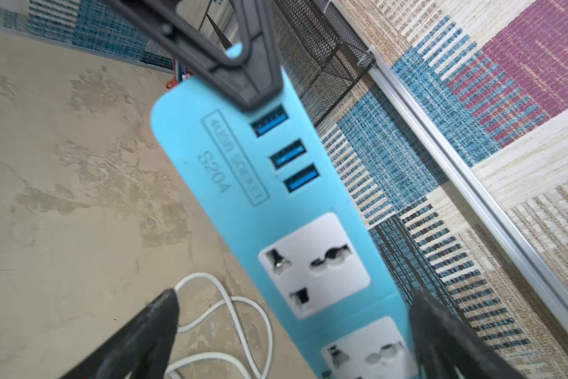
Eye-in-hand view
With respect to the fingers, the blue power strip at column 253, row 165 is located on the left.
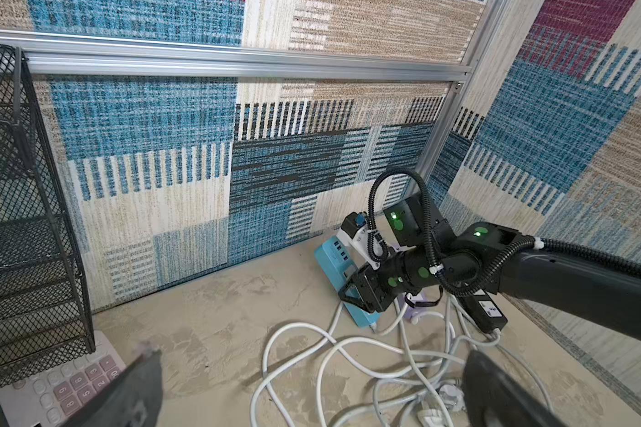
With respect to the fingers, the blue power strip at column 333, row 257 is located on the right.
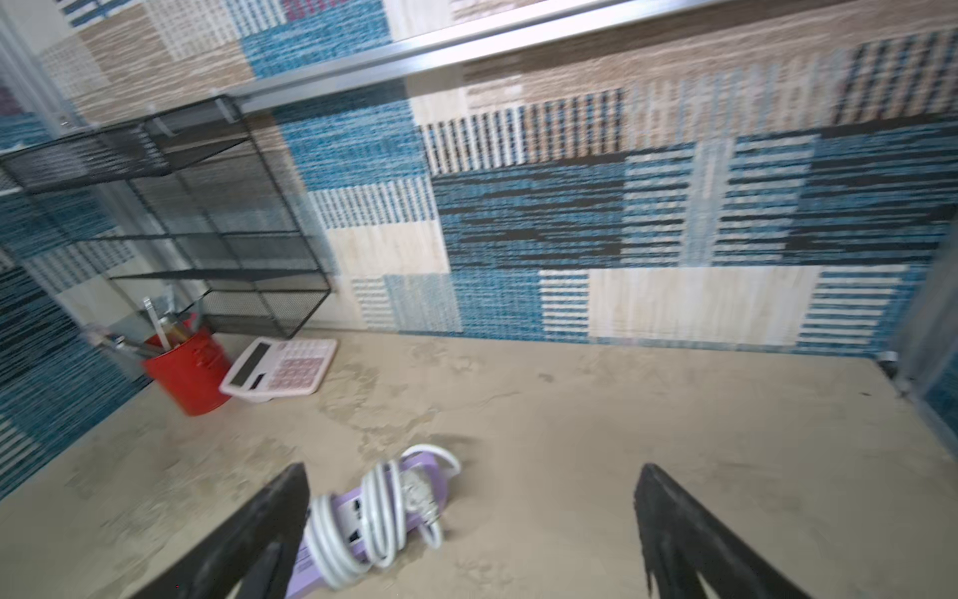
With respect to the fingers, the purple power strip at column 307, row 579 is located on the left.
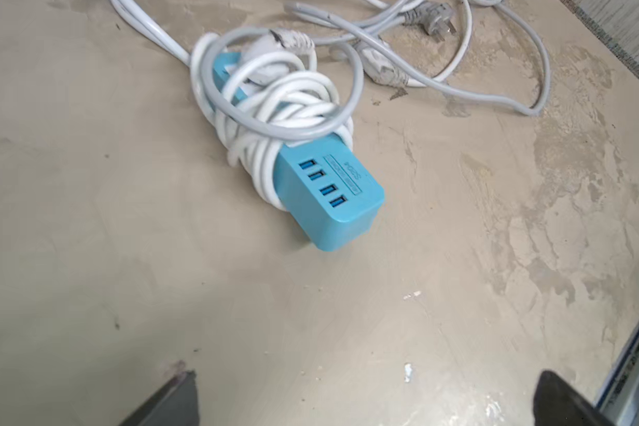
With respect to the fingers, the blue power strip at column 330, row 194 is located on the left.
